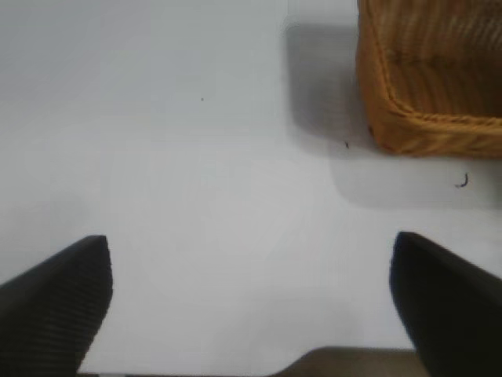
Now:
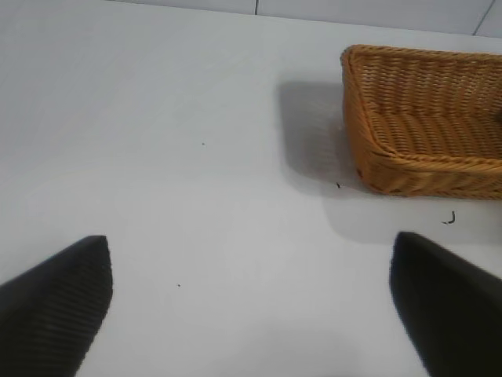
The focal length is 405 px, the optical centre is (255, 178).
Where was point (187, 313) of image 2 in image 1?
[187, 277]
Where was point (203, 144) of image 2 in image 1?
[204, 96]
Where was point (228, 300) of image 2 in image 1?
[229, 264]
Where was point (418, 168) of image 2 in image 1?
[437, 130]
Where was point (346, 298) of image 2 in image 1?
[350, 264]
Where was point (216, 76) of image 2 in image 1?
[217, 19]
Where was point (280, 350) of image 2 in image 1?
[281, 315]
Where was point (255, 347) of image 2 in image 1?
[256, 312]
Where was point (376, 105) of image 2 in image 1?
[392, 54]
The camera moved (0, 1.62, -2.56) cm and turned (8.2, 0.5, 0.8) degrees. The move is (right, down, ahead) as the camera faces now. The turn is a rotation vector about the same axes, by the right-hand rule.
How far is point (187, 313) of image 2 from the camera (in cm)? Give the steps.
Same point in image 1: (187, 277)
Lens distortion: small
With the camera's turn undone = (187, 277) rotated by (-8.2, -0.5, -0.8) degrees = (182, 342)
Shift in y = 342 - 313 = 29 px
Pixels from centre = 342 - 178 = 164 px
Depth = (focal length · move down - pixels from centre · move ahead) / shift = (405 · 1.62 - 164 · (-2.56)) / 29 = (656.1 - (-419.84)) / 29 = 1075.94 / 29 = 37.1 cm
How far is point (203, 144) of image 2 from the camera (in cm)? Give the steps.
Same point in image 1: (204, 96)
Lens distortion: small
With the camera's turn undone = (204, 96) rotated by (-8.2, -0.5, -0.8) degrees = (201, 156)
Shift in y = 156 - 144 = 12 px
Pixels from centre = 156 - 178 = -22 px
Depth = (focal length · move down - pixels from centre · move ahead) / shift = (405 · 1.62 - (-22) · (-2.56)) / 12 = (656.1 - 56.32) / 12 = 599.78 / 12 = 50.0 cm
